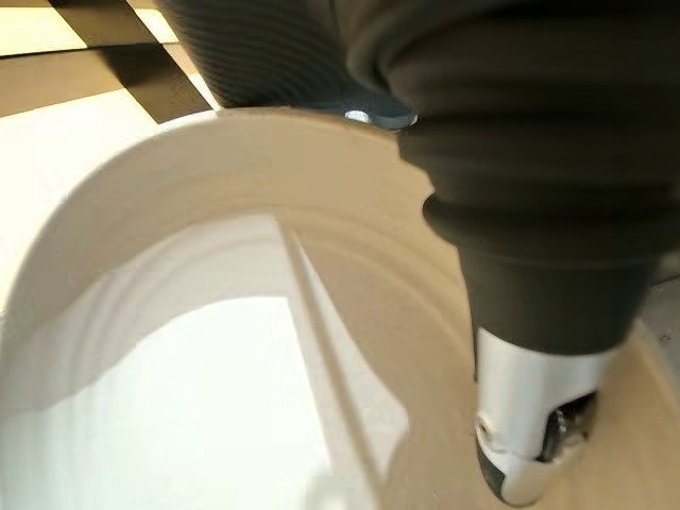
depth from camera for the spot at pixel (x=500, y=391)
(Unit: millimeters) -> 93 millimetres.
Measure the spot at pixel (x=599, y=351) to the spot at pixel (x=300, y=46), straight line. (Unit: millimeters) -> 140 millimetres.
From the camera, how far is the spot at pixel (x=504, y=287)? (Unit: millimeters) -> 80 millimetres.
Which is nearer to us in this shot, the spot at pixel (x=550, y=318) or the spot at pixel (x=300, y=46)? -> The spot at pixel (x=550, y=318).
